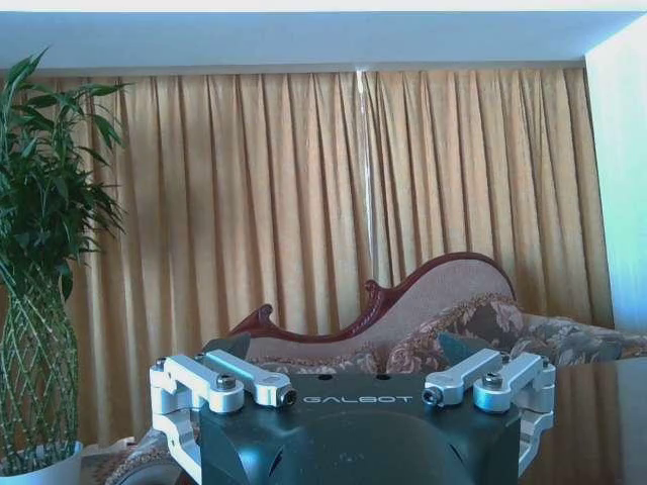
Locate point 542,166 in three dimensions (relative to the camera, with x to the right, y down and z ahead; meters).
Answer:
(1.588, -0.597, 2.890)

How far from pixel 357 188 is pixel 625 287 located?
1711mm

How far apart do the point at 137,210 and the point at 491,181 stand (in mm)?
2398

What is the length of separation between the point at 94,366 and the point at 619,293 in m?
3.20

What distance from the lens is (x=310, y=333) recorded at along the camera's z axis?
8.476 ft

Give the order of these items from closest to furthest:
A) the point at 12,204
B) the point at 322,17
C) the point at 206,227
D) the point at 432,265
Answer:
the point at 12,204 < the point at 322,17 < the point at 432,265 < the point at 206,227

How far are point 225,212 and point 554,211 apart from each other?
7.639 feet

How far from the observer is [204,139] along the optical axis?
255.1 centimetres

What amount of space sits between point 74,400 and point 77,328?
67.5cm

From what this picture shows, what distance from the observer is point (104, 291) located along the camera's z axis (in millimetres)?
2435

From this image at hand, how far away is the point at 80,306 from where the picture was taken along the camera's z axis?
7.918 feet

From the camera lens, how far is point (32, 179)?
170.0 cm

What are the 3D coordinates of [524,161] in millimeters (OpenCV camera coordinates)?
(1433, -624, 2848)

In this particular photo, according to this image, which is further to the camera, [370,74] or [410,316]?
[370,74]

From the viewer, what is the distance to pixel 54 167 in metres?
1.84

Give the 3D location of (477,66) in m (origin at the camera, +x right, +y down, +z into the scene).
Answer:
(1.070, -1.274, 2.771)

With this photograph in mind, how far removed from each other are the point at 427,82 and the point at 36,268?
2583mm

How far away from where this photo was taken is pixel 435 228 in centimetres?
275.4

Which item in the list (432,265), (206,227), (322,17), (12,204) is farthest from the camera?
(206,227)

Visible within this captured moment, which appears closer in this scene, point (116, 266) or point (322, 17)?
point (322, 17)

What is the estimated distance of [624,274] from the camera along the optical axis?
232.9 centimetres

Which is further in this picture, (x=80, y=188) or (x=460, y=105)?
(x=460, y=105)

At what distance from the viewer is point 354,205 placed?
2.65 meters
